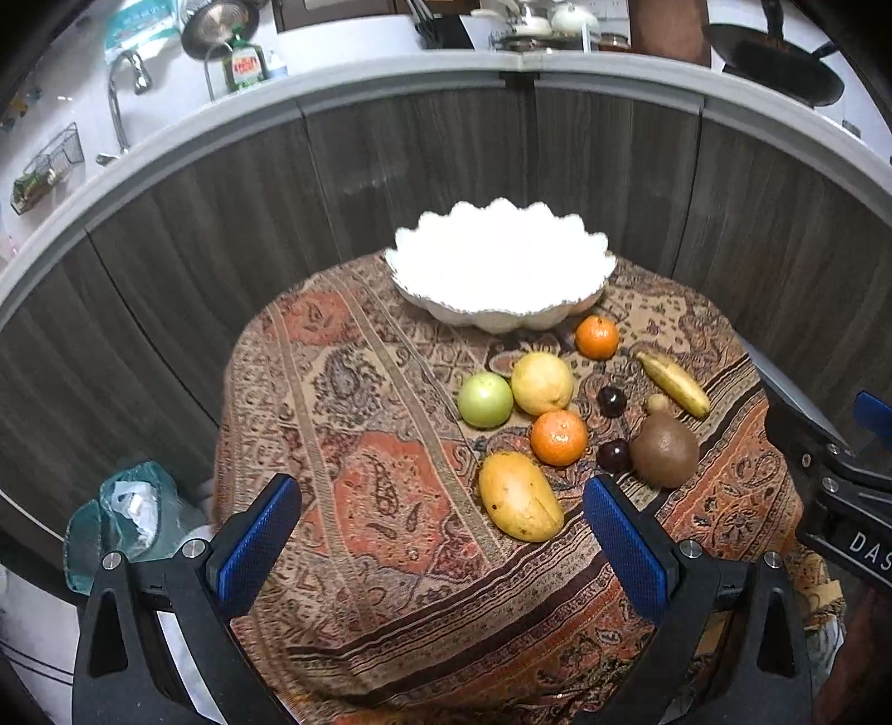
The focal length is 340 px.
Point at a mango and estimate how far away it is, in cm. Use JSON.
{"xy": [518, 496], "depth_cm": 22.2}
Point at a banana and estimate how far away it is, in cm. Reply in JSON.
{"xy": [672, 384], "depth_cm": 28.4}
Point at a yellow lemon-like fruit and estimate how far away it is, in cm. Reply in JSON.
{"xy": [542, 382], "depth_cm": 27.2}
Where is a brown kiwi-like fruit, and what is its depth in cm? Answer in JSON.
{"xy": [664, 452], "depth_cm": 21.7}
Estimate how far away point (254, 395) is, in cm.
35.2
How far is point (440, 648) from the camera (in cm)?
17.7
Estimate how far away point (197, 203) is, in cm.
37.9
